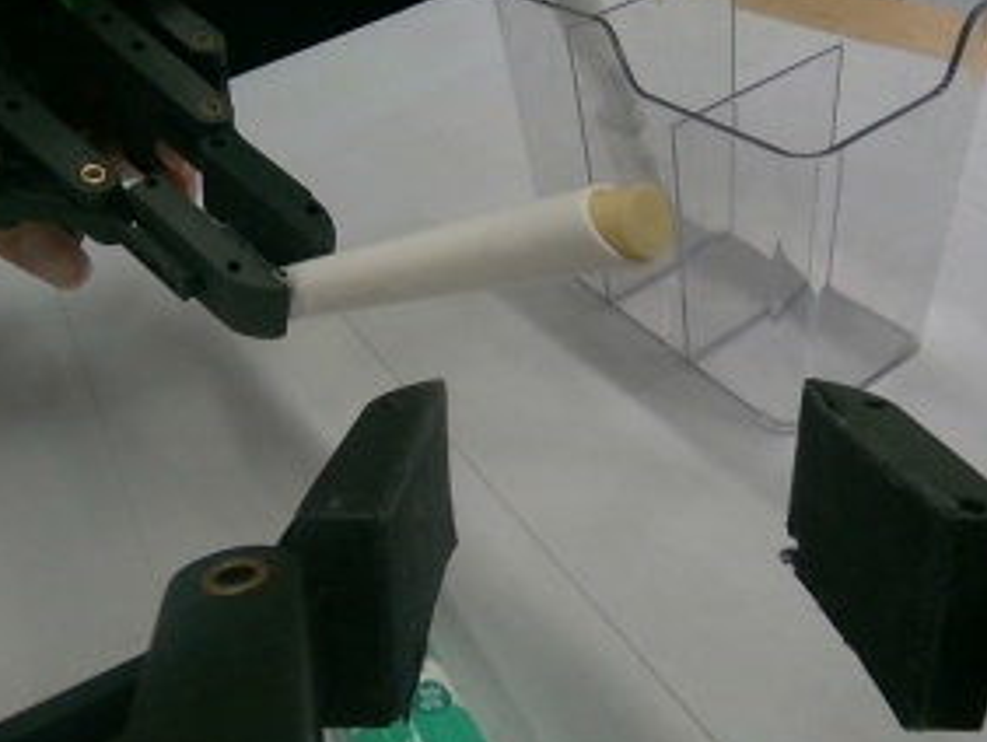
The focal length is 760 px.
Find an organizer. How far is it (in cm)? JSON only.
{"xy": [771, 92], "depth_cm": 19.5}
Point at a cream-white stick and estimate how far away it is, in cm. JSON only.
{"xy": [596, 229], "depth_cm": 11.2}
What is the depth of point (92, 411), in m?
0.275
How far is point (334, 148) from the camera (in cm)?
39.7
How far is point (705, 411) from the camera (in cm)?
22.6
